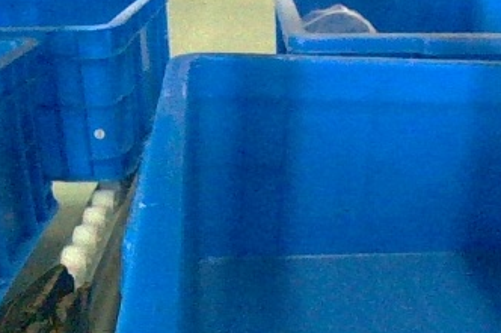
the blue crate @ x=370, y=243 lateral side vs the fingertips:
right
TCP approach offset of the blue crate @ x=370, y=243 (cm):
30.5
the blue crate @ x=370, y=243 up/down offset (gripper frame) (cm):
23.5 down
